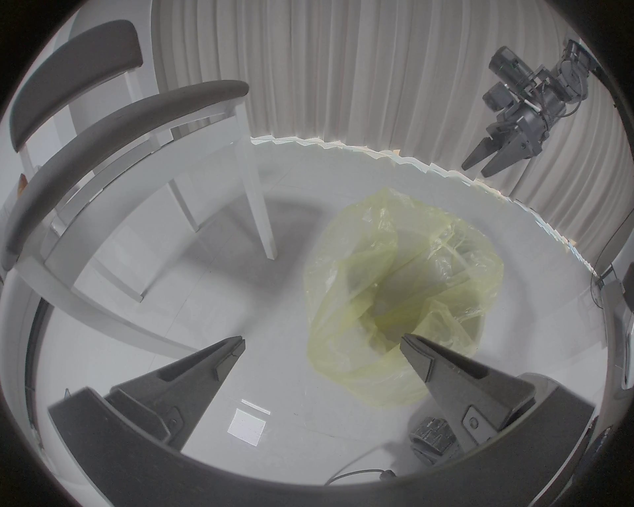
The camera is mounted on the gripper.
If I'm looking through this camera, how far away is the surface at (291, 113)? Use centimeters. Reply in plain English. The surface at (291, 113) sits 108.0 cm from the camera.
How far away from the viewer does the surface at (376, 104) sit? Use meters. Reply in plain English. Relative to the camera, the surface at (376, 104) sits at a depth of 0.876 m.
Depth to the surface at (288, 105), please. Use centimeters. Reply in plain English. The surface at (288, 105) has a depth from the camera of 102.4 cm.
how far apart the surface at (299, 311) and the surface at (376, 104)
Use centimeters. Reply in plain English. Measured in 3D, the distance from the surface at (299, 311) to the surface at (376, 104) is 129.5 cm.
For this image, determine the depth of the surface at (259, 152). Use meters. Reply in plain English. The distance between the lens and the surface at (259, 152) is 1.090 m.
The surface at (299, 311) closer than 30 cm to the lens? No
